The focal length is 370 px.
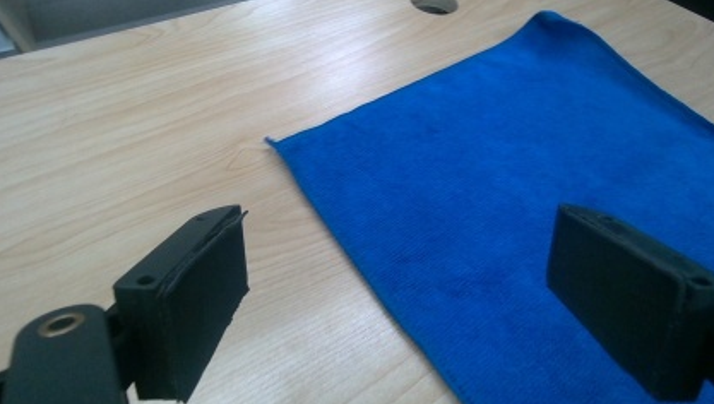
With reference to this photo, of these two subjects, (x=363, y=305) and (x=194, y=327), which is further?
(x=363, y=305)

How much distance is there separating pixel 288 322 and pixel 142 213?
10.8 centimetres

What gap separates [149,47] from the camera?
302mm

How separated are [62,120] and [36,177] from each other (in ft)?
0.162

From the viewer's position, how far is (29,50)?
110.1 centimetres

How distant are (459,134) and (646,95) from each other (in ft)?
0.565

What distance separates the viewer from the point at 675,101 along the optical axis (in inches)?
11.60

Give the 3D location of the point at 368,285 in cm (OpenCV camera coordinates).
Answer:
(0.6, 4.4, 19.7)

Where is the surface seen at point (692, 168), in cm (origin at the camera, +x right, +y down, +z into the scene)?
(23.8, -2.4, 26.2)

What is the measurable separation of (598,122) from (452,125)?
0.385 ft

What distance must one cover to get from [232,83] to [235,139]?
0.060 metres

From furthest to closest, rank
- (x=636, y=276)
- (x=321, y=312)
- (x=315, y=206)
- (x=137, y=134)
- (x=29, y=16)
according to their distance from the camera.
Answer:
(x=29, y=16) → (x=137, y=134) → (x=315, y=206) → (x=321, y=312) → (x=636, y=276)

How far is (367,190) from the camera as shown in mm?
231

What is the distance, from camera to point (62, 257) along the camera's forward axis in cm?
19.4

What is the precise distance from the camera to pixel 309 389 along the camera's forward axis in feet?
0.546

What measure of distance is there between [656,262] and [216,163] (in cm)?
22.6

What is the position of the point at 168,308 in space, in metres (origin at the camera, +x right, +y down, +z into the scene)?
(-0.032, 0.018, 0.063)

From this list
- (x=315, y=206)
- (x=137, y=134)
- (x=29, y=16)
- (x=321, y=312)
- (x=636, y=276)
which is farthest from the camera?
(x=29, y=16)

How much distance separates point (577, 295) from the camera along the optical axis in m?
0.087

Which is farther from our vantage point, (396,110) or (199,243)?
(396,110)

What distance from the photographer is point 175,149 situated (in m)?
0.241

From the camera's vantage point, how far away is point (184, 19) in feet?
1.077

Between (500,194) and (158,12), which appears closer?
(500,194)
